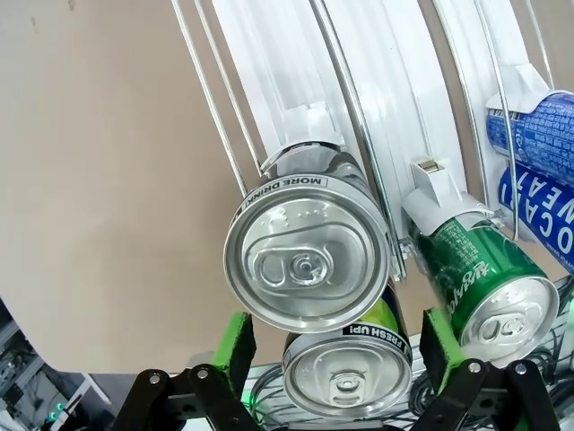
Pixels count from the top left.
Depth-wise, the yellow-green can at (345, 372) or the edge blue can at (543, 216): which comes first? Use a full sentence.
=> The yellow-green can at (345, 372) and the edge blue can at (543, 216) differ in depth, and the closer of them is the yellow-green can.
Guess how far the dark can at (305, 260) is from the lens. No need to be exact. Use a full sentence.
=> The distance between the camera and the dark can at (305, 260) comes out to 4 inches.
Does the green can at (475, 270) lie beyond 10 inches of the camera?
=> no
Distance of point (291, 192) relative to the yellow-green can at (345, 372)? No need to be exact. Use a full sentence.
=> Measured point to point, the yellow-green can at (345, 372) and point (291, 192) are 3 inches apart.
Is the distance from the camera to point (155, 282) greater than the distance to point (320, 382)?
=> yes
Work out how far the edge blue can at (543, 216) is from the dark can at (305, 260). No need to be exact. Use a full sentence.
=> Going straight from the edge blue can at (543, 216) to the dark can at (305, 260) covers 6 inches.
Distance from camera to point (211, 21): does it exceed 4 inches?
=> yes
